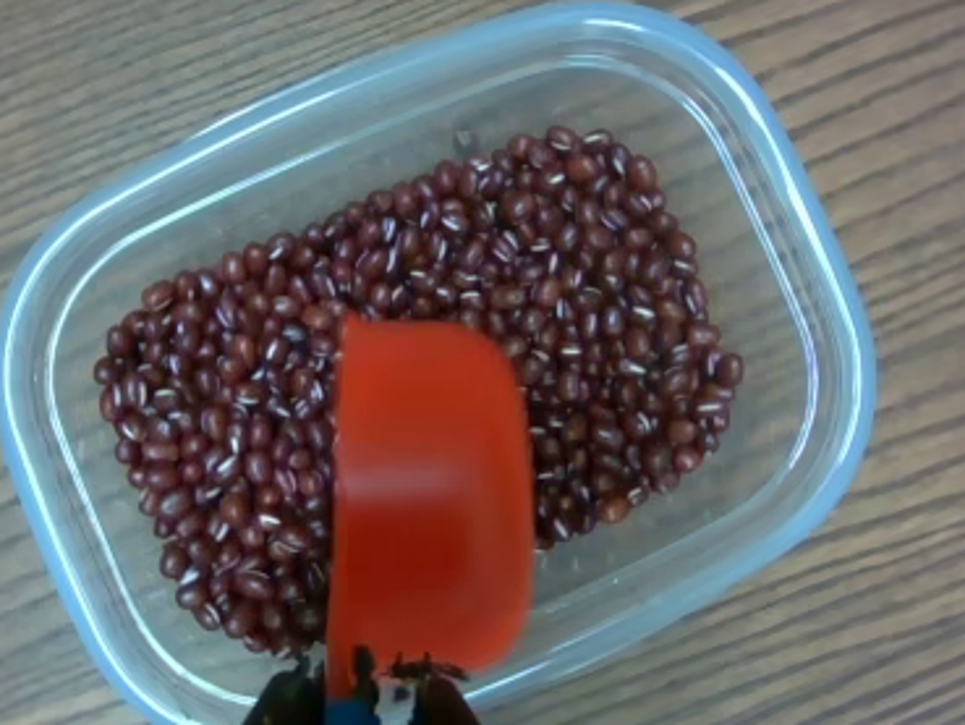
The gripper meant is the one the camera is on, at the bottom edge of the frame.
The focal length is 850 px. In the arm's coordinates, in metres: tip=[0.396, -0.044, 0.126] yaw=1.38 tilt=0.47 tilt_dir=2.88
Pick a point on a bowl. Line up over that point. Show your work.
Bowl: at (589, 66)
Where the gripper would land: (367, 556)
Offset right in the image ≈ 0.043 m
Offset up in the image ≈ 0.105 m
Image right, in the arm's axes = (cos(yaw), sin(yaw)) = (cos(1.38), sin(1.38)) = (0.190, 0.982)
Image up, in the arm's axes = (-sin(yaw), cos(yaw)) = (-0.982, 0.190)
Move = offset right × image right + offset up × image up = 0.043 × (0.190, 0.982) + 0.105 × (-0.982, 0.190) = (-0.095, 0.062) m
Target = tip + move = (0.396, -0.044) + (-0.095, 0.062) = (0.301, 0.018) m
Length of the move = √((-0.095)² + 0.062²) = 0.113 m
Lined up before moving (within 0.02 m)? 0.113 ≥ 0.02, so no
